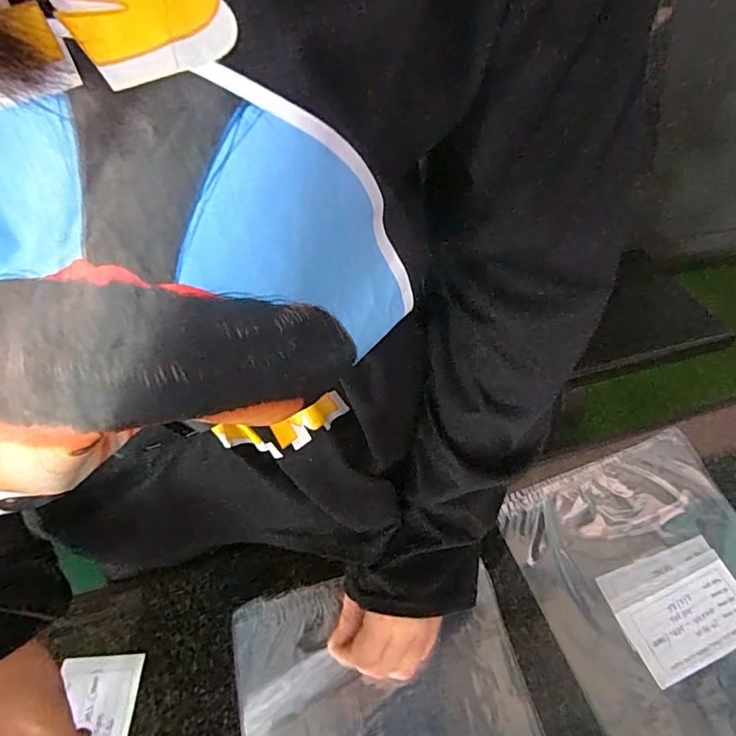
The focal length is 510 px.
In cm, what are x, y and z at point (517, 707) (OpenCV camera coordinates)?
(10.9, 24.7, 34.1)

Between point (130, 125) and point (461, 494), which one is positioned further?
point (461, 494)

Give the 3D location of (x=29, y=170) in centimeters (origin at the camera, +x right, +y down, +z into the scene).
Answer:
(-7.5, -4.3, 13.0)

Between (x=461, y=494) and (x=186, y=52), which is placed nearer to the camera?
(x=186, y=52)

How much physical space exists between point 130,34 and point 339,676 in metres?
0.394

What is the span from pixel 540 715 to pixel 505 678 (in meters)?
0.033

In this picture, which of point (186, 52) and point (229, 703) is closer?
point (186, 52)

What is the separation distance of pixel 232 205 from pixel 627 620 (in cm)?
41.1

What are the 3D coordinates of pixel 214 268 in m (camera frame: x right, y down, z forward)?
(-0.034, -0.022, 0.125)

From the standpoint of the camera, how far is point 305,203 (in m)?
0.125

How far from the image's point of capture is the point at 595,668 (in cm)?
35.0

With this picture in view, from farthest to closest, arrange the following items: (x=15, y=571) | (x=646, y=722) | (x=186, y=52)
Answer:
(x=646, y=722), (x=15, y=571), (x=186, y=52)

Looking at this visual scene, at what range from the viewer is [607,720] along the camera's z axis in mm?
329

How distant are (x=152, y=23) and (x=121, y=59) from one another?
0.010 m

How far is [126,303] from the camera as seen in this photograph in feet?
0.419

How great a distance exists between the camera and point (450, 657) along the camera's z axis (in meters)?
0.371

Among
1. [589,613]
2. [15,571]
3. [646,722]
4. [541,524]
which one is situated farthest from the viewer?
[541,524]

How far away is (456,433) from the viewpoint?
32.1 cm

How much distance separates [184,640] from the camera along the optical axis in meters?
0.400

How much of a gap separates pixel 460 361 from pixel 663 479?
266 mm

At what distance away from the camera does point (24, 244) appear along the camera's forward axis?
137 mm

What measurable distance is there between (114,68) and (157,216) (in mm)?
28

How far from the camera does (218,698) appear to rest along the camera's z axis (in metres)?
0.372
